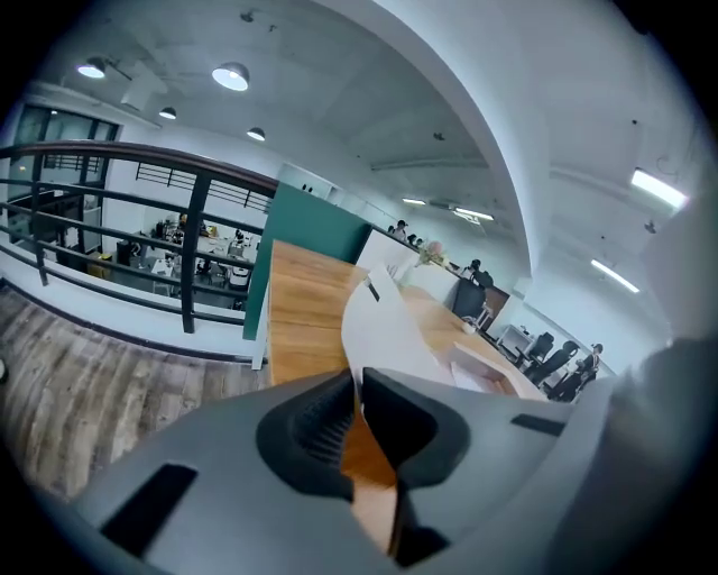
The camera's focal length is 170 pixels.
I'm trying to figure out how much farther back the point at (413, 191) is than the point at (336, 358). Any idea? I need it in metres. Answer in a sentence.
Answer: From the camera, the point at (413, 191) is more distant than the point at (336, 358) by 5.49 m.
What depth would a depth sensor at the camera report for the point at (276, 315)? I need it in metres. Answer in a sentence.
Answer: Seen from the camera, the point at (276, 315) lies at a depth of 0.28 m.
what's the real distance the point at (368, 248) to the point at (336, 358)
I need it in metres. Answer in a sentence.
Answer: Going straight from the point at (368, 248) to the point at (336, 358) covers 0.65 m.
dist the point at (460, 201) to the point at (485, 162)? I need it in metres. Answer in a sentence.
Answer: Between the point at (460, 201) and the point at (485, 162), the distance is 2.43 m.
